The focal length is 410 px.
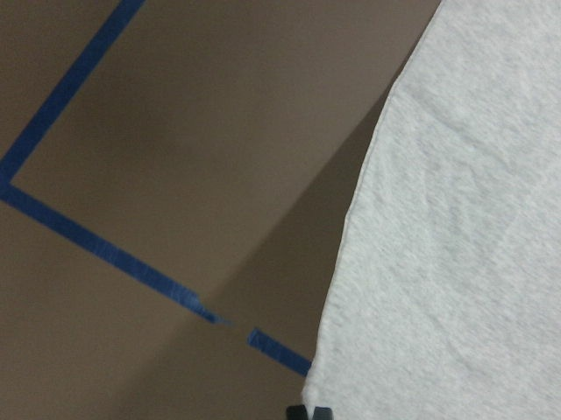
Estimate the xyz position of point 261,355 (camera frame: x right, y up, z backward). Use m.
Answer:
(-0.011, -0.084, -0.237)

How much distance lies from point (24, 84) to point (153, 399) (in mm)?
185

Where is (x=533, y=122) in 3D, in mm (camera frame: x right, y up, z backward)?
(164, 59, -264)

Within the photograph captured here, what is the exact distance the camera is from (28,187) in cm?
21.7

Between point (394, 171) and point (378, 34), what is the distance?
8.4 cm

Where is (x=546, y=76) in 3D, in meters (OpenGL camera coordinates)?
(0.175, 0.090, -0.267)

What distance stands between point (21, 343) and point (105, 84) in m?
0.146

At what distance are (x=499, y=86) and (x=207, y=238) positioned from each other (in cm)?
20.7

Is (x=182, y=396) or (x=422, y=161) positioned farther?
(x=422, y=161)

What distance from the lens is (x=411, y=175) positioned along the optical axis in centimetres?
25.1

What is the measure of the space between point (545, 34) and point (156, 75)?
25.1cm

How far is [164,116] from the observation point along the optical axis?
0.229 metres

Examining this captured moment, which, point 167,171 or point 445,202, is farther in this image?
point 445,202

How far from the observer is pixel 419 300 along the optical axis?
24.7 centimetres

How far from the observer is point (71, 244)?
0.221 meters

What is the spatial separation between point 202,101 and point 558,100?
23.1 cm

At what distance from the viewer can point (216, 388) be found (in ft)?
0.766

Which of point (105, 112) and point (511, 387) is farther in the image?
point (511, 387)

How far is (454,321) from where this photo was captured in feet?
0.824

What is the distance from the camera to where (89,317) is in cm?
22.1

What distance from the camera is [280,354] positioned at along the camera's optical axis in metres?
0.239
